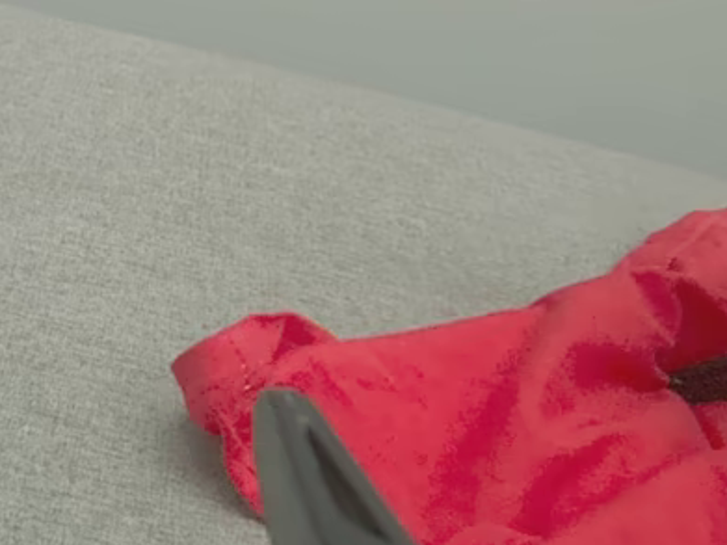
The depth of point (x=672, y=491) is two hundred forty-eight millimetres.
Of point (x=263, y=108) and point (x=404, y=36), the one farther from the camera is point (x=404, y=36).
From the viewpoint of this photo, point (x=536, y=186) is four hundred ten millimetres away.
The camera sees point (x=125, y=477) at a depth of two hundred eleven millimetres.
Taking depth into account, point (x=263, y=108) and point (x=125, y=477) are two hundred sixteen millimetres apart.
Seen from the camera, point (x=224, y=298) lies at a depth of two hundred seventy-five millimetres.
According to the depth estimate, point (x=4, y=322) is two hundred thirty-four millimetres from the camera.
